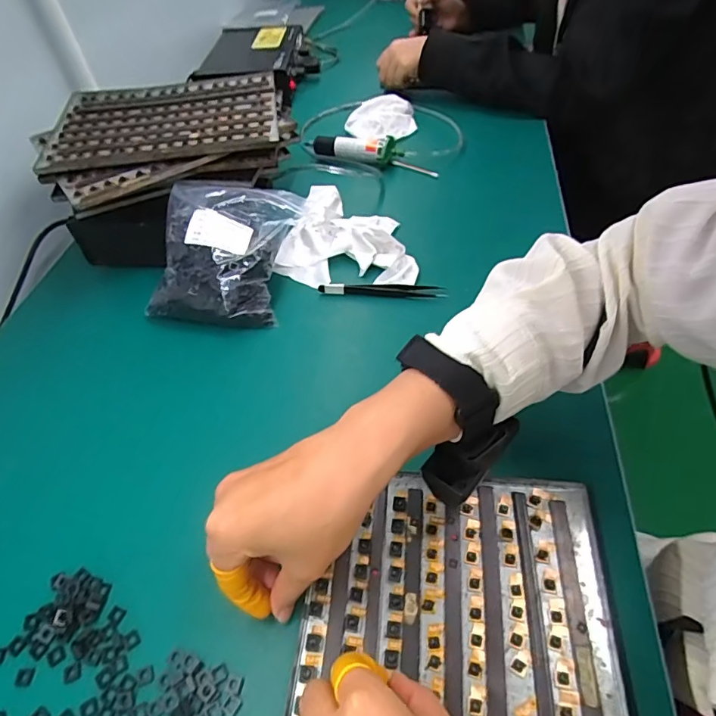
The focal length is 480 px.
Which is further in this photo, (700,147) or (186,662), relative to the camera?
(700,147)

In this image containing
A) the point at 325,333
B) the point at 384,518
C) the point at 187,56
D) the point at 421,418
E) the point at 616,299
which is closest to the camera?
the point at 421,418

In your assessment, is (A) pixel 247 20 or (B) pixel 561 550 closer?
(B) pixel 561 550

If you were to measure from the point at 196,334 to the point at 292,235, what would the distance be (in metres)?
0.17

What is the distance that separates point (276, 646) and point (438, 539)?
12.0cm

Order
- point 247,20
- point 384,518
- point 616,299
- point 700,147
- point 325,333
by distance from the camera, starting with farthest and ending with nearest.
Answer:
point 247,20
point 700,147
point 325,333
point 384,518
point 616,299

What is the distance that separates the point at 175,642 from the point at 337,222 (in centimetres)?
41.6

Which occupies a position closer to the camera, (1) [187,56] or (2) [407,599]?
(2) [407,599]

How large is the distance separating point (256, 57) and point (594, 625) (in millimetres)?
948

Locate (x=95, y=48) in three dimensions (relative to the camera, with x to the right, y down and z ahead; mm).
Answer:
(-831, -982, 1534)

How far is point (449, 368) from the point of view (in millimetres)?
270

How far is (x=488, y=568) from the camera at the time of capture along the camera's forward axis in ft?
1.02

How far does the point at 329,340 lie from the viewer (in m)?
0.45

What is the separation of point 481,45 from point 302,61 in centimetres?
30.4

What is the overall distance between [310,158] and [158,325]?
343mm

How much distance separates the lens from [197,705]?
0.28m

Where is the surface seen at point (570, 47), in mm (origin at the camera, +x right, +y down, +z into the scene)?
(299, -438, 682)

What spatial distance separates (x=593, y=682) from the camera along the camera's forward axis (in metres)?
0.27

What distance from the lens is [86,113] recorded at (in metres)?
0.57

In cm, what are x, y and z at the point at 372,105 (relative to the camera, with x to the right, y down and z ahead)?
(2.2, -36.8, 70.7)

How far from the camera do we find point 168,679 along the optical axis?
28.4 centimetres

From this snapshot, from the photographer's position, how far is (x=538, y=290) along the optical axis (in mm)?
281

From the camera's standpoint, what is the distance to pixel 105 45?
1.53 metres
